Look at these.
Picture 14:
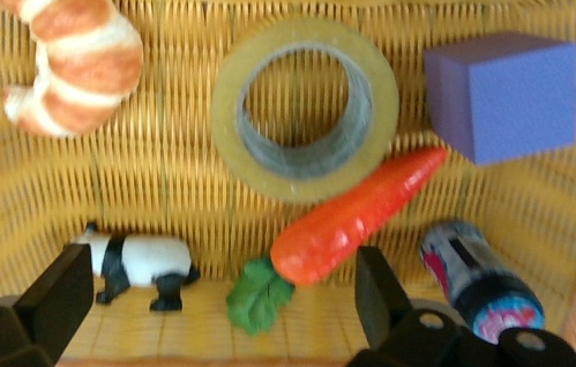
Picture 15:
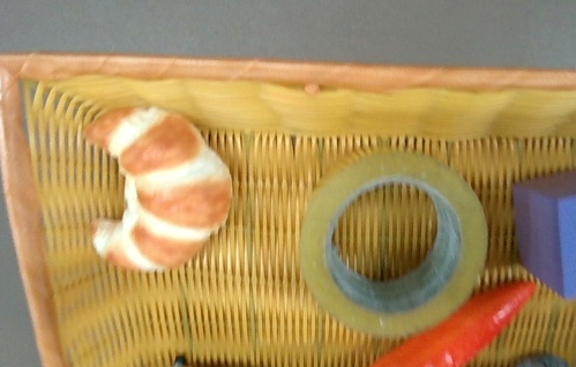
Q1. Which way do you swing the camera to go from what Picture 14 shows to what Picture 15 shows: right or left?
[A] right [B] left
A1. B

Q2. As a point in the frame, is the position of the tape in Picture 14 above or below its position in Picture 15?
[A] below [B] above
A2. B

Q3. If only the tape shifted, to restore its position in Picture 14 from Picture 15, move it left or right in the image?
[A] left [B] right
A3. A

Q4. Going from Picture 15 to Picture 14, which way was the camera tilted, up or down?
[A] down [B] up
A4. A

